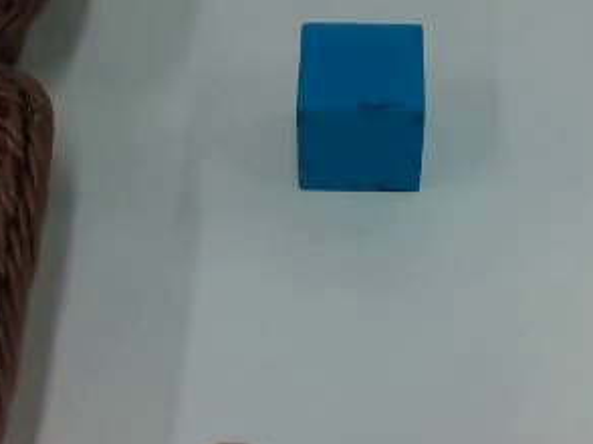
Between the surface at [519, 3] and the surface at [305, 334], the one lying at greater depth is the surface at [519, 3].
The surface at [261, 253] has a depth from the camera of 48 centimeters.
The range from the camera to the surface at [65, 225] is 49 centimeters.
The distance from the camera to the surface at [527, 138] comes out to 51 centimeters.
